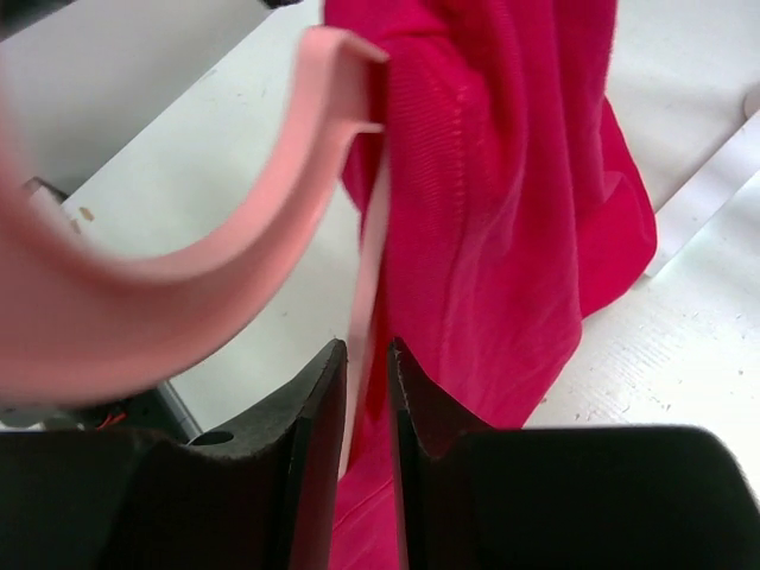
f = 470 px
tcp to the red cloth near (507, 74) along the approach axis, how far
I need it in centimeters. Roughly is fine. 4 cm
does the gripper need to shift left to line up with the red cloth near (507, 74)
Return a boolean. false
